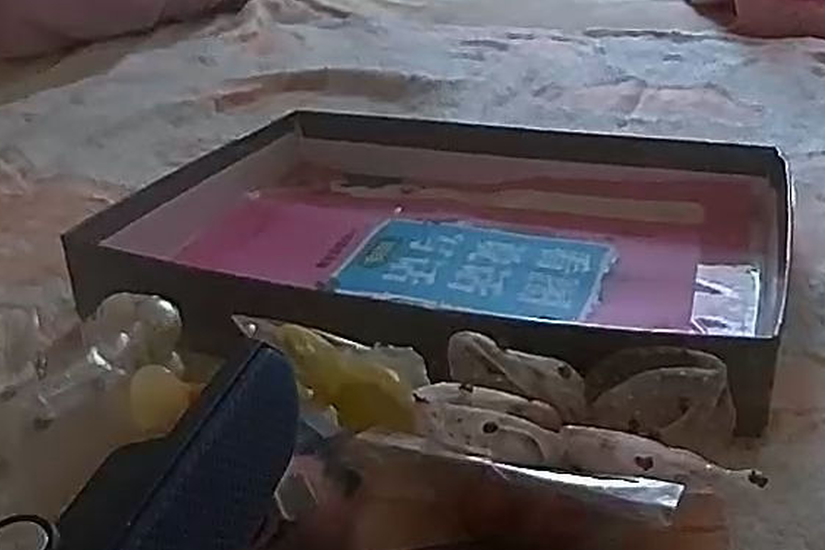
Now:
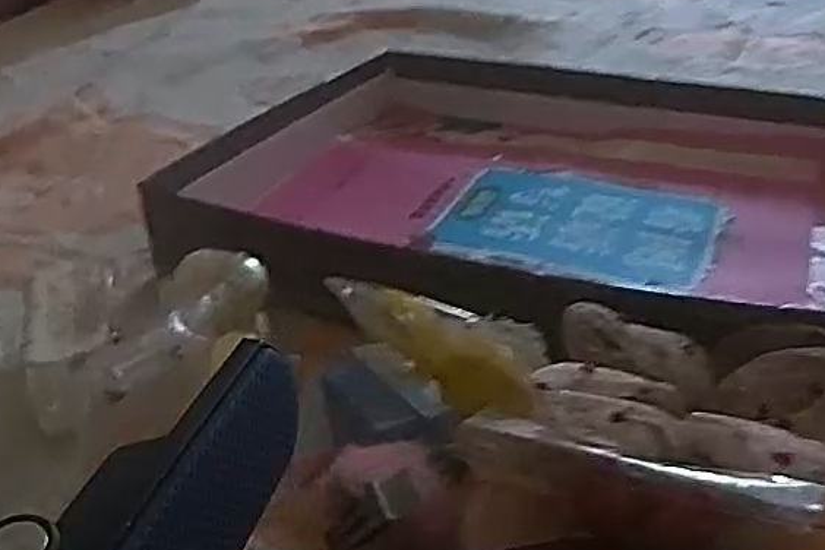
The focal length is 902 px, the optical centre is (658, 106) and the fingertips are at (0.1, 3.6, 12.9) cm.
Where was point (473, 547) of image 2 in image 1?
out of view
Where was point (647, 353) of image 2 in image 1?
[526, 376]
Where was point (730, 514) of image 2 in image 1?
[596, 513]
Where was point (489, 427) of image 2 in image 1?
[377, 442]
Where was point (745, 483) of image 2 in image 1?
[609, 485]
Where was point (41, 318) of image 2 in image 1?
out of view
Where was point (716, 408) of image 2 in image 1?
[588, 422]
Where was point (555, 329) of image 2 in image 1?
[440, 356]
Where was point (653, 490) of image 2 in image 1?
[525, 493]
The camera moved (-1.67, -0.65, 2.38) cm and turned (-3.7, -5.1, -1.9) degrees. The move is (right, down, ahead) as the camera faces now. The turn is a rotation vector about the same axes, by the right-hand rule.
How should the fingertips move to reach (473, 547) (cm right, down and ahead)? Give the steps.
Same point in image 1: out of view, so can't triangulate
Estimated depth ~ 19.5 cm
Right of the camera ~ -4.5 cm
Down from the camera ~ 10.6 cm
From the fingertips = (right, down, depth) - fingertips = (-4.5, 10.6, 19.5) - (0.1, 3.6, 12.9) = (-4.6, 7.0, 6.6) cm
Would the fingertips close on that exact spot? no
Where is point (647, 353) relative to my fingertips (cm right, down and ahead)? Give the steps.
Same point in image 1: (526, 376)
Lens distortion: too large to triangulate
Estimated depth ~ 25.1 cm
Right of the camera ~ -0.3 cm
Down from the camera ~ 7.1 cm
From the fingertips = (right, down, depth) - fingertips = (-0.3, 7.1, 25.1) - (0.1, 3.6, 12.9) = (-0.4, 3.5, 12.2) cm
Would the fingertips close on that exact spot? no
